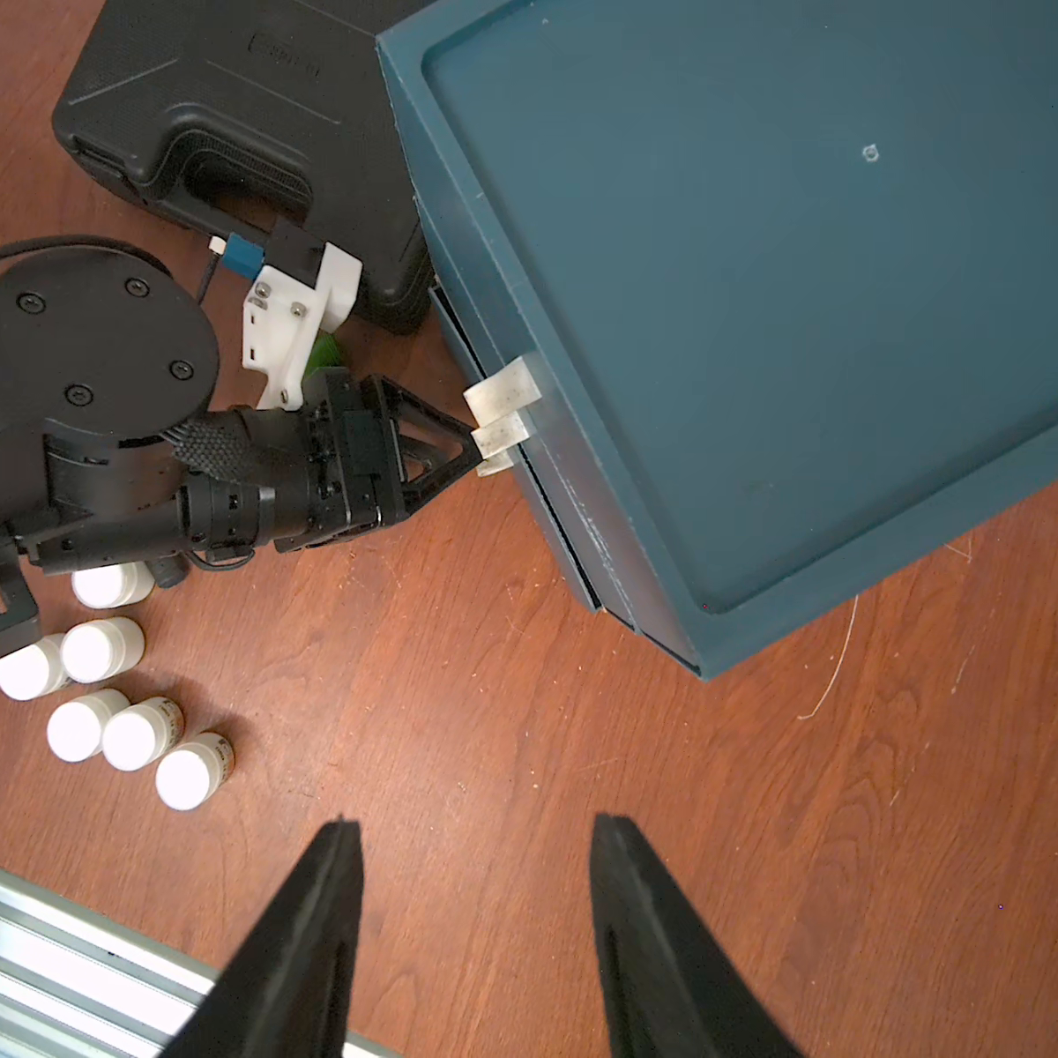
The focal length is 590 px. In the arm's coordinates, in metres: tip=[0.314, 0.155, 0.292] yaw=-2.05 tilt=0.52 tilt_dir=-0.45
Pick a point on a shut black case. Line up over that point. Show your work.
Shut black case: at (232, 109)
Spot straight below the gripper: (498, 636)
Offset right in the image ≈ -0.148 m
Offset up in the image ≈ 0.275 m
Image right, in the arm's axes = (cos(yaw), sin(yaw)) = (cos(-2.05), sin(-2.05)) = (-0.461, -0.887)
Image up, in the arm's axes = (-sin(yaw), cos(yaw)) = (0.887, -0.461)
Move = offset right × image right + offset up × image up = -0.148 × (-0.461, -0.887) + 0.275 × (0.887, -0.461) = (0.312, 0.005) m
Target = tip + move = (0.314, 0.155) + (0.312, 0.005) = (0.626, 0.160) m
Length of the move = √(0.312² + 0.005²) = 0.312 m
Already lined up (within 0.02 m)? 0.312 ≥ 0.02, so no
